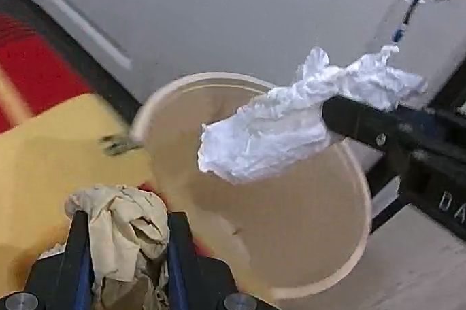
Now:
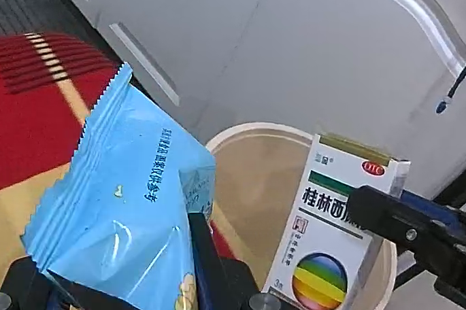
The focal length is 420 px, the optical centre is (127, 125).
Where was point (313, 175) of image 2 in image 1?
moved
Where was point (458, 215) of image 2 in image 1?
moved
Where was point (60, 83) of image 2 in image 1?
out of view
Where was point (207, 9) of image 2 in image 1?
out of view
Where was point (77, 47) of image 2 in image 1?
out of view
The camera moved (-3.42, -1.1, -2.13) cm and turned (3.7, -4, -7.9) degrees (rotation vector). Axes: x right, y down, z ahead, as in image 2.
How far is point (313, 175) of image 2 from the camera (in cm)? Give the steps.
In image 1: it moved, so can't triangulate
Depth by eye ≈ 19.5 cm
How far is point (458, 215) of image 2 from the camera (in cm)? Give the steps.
In image 1: it moved, so can't triangulate
Depth by eye ≈ 16.6 cm
